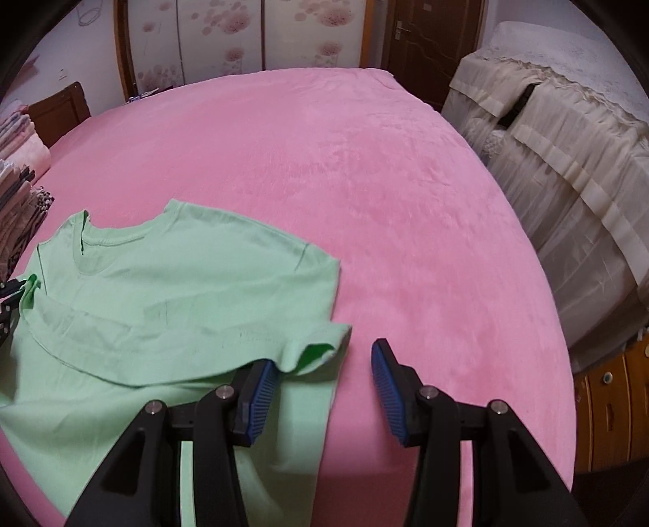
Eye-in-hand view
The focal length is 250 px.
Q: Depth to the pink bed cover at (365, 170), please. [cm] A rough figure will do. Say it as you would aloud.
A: twenty-three centimetres
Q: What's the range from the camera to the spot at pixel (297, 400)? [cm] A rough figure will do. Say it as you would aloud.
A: twelve centimetres
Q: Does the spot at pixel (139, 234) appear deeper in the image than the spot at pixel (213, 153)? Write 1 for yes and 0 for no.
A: 0
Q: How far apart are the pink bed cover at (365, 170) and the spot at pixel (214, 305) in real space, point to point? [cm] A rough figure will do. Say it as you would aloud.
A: nineteen centimetres
